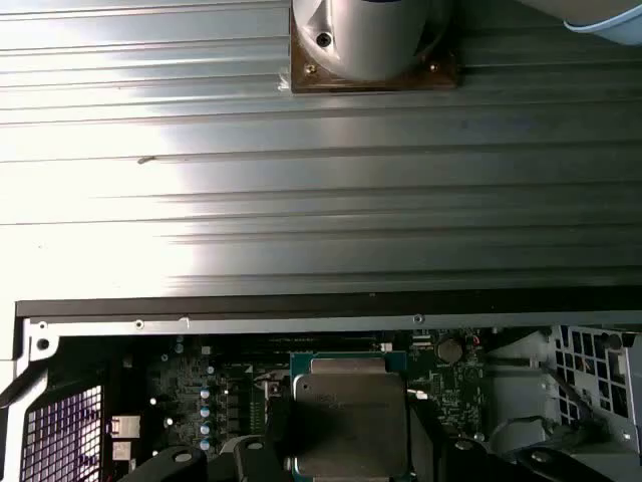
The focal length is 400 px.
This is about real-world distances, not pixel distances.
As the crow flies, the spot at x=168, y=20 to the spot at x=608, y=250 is 49.1 centimeters.
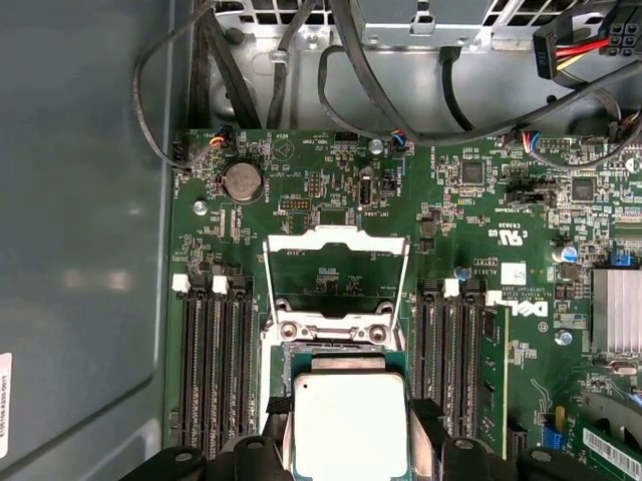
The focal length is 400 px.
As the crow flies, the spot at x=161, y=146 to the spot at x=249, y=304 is 9.5 centimeters.
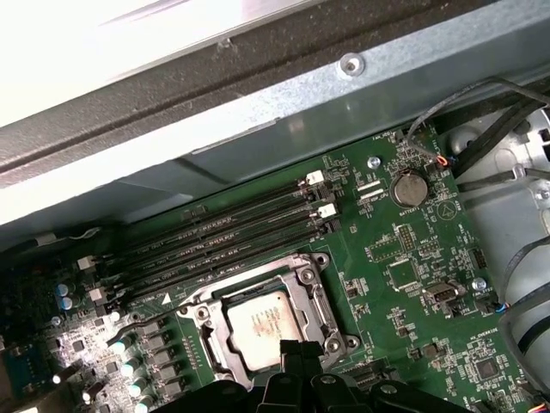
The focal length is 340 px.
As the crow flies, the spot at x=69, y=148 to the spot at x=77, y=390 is 21.7 centimeters.
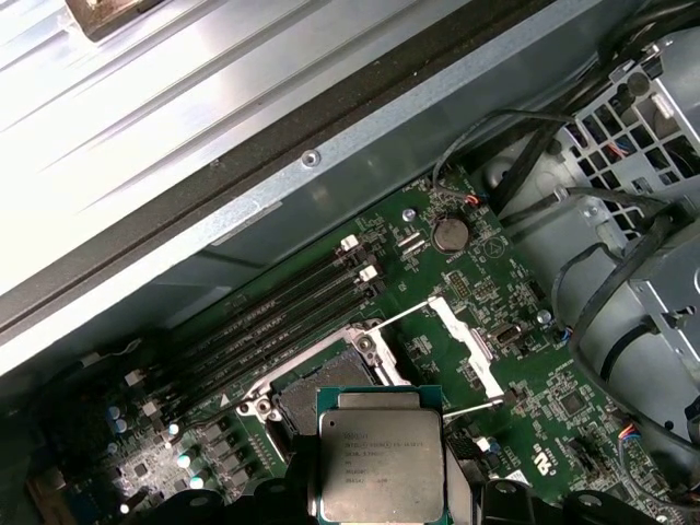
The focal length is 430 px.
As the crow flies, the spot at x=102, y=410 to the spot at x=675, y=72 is 34.7 centimeters.
